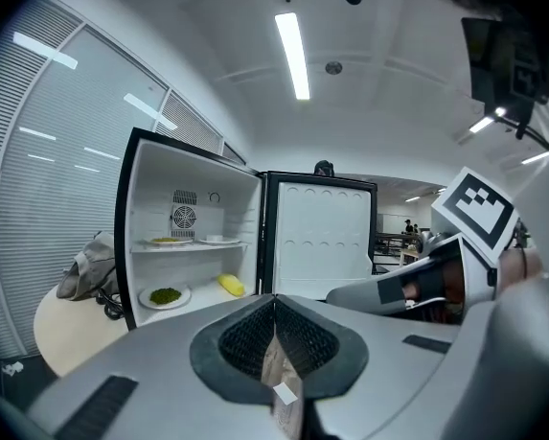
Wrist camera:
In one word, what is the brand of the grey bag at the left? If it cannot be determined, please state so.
Unknown
Tell me how far into the scene pixel (340, 190) sits, measured from the camera.
1.6 feet.
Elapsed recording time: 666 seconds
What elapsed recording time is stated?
666 seconds
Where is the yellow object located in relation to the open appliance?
The yellow object is inside the open appliance, on its bottom surface.
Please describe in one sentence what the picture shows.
The picture shows a wide-angle indoor view from a gripper facing a small open refrigerator that holds plates and a yellow item, with a grey bag to its left.
what is distance of pixel (357, 119) to the camera
7.7 feet.
Measure how far the point at (163, 296) and pixel (374, 132) are from each other.
11.8 feet.
